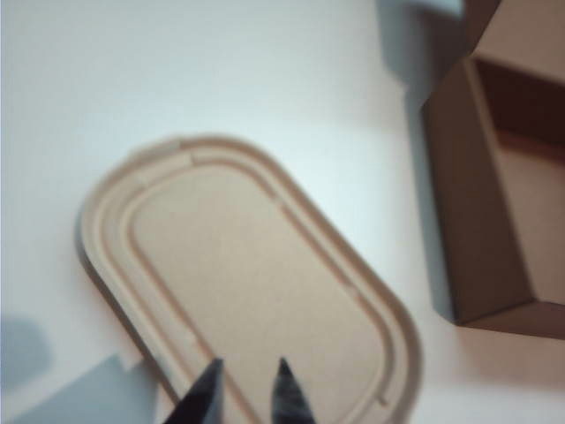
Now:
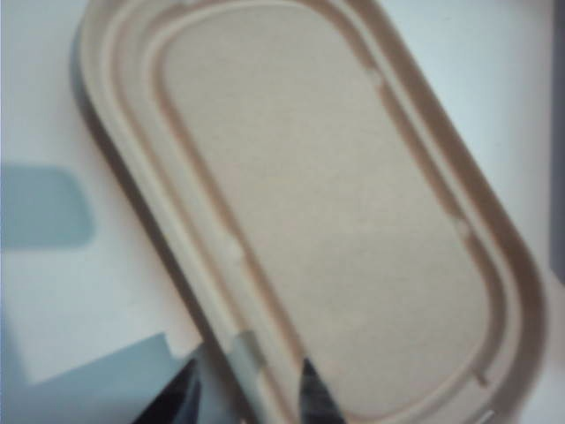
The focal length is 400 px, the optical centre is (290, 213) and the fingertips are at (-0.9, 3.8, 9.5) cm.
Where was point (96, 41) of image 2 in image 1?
[90, 220]
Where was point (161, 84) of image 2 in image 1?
[133, 237]
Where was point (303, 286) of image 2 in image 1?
[239, 353]
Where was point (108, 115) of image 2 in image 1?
[99, 264]
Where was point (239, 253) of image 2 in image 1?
[193, 338]
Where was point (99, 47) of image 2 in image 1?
[92, 222]
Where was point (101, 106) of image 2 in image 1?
[95, 259]
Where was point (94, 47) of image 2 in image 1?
[89, 223]
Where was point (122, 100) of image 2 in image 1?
[108, 252]
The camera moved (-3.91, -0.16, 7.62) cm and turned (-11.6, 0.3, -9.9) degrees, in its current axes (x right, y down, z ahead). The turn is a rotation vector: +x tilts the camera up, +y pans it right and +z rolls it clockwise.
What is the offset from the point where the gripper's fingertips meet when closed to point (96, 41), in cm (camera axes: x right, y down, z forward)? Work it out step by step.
Match in image 1: (90, 220)
Lens distortion: small
Without the rotation = (90, 220) rotated by (11.6, -0.3, 9.9) degrees = (91, 102)
Shift in y = 102 - 41 = 61 px
Pixels from centre = 102 - 213 = -111 px
Depth = (focal length · move down - pixels from centre · move ahead) / shift = (400 · (-0.16) - (-111) · 7.62) / 61 = (-64 - (-845.82)) / 61 = 781.82 / 61 = 12.8 cm
Right of the camera = (x - centre x) · depth / focal length = (96 - 290) · 12.8 / 400 = -6.2 cm
Down from the camera = (y - centre y) · depth / focal length = (41 - 213) · 12.8 / 400 = -5.5 cm
From the fingertips = (right, down, depth) - fingertips = (-6.2, -5.5, 12.8) - (-0.9, 3.8, 9.5) = (-5.3, -9.3, 3.3) cm
Between the fingers? no
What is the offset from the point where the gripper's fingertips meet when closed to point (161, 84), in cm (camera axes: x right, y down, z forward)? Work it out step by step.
Match in image 1: (133, 237)
Lens distortion: small
Without the rotation = (133, 237) rotated by (11.6, -0.3, 9.9) degrees = (133, 128)
Shift in y = 128 - 84 = 44 px
Pixels from centre = 128 - 213 = -85 px
Depth = (focal length · move down - pixels from centre · move ahead) / shift = (400 · (-0.16) - (-85) · 7.62) / 44 = (-64 - (-647.7)) / 44 = 583.7 / 44 = 13.3 cm
Right of the camera = (x - centre x) · depth / focal length = (161 - 290) · 13.3 / 400 = -4.3 cm
Down from the camera = (y - centre y) · depth / focal length = (84 - 213) · 13.3 / 400 = -4.3 cm
From the fingertips = (right, down, depth) - fingertips = (-4.3, -4.3, 13.3) - (-0.9, 3.8, 9.5) = (-3.4, -8.1, 3.8) cm
Between the fingers? no
